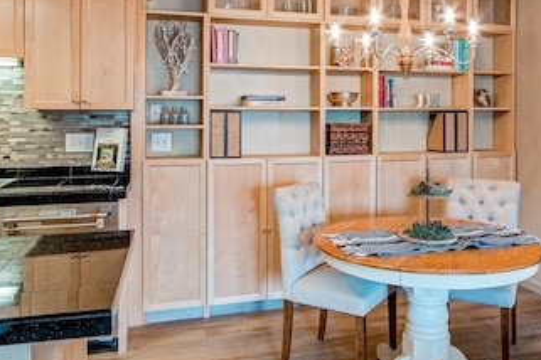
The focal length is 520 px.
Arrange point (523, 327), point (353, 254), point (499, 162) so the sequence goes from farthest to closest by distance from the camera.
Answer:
point (499, 162), point (523, 327), point (353, 254)

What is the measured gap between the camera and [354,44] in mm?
3728

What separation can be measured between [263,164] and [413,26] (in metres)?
1.53

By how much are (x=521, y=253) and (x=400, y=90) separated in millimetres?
2053

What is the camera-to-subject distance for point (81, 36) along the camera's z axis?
131 inches

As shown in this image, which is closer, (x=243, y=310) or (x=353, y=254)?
(x=353, y=254)

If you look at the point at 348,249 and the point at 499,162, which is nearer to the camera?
the point at 348,249

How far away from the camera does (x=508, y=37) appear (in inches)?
155

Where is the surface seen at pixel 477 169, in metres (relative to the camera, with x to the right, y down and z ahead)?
(1.64, -0.09, 3.94)

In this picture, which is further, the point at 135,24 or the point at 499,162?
the point at 499,162

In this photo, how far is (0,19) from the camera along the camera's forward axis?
10.7 feet

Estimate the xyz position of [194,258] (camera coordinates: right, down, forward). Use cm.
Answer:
(-49, 51, 364)

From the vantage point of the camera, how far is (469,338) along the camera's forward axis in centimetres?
314

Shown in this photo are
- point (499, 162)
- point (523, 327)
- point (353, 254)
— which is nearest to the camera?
point (353, 254)

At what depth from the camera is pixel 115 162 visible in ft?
11.7

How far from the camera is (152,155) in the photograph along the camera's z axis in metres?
3.78

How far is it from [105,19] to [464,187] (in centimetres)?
254

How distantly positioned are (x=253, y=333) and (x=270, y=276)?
0.45 meters

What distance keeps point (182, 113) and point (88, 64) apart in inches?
27.2

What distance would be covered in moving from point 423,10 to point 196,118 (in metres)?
1.88

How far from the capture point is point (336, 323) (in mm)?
3500

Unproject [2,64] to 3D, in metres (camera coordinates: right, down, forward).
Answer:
(-1.71, -0.76, 3.54)

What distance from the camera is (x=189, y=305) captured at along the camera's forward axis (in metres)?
3.68
